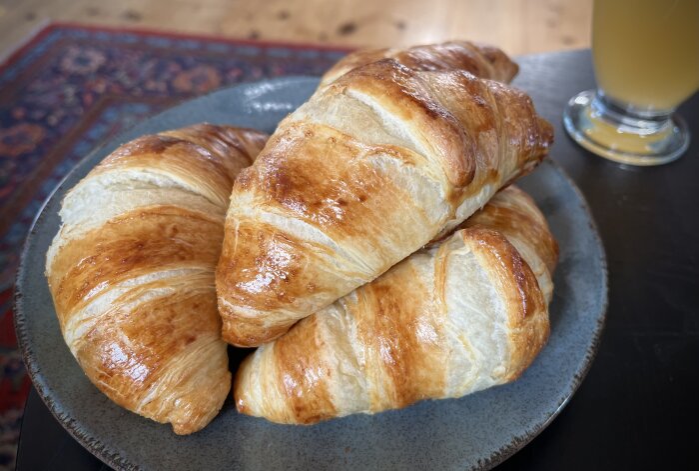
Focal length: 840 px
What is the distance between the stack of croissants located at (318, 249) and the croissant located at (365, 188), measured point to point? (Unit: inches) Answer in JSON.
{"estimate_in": 1.1}
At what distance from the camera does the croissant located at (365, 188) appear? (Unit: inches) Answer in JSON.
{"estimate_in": 12.0}
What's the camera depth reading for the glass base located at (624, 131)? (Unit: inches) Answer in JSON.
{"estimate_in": 18.5}
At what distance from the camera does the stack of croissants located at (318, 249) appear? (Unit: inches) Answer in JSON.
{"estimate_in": 11.9}
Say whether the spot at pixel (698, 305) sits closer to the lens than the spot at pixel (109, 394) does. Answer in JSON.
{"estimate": false}
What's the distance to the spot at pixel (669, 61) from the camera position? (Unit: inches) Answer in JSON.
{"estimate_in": 16.8}
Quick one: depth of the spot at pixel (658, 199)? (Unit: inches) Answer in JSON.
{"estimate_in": 17.3}
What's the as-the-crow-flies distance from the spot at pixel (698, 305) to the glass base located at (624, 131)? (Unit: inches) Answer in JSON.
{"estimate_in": 4.9}
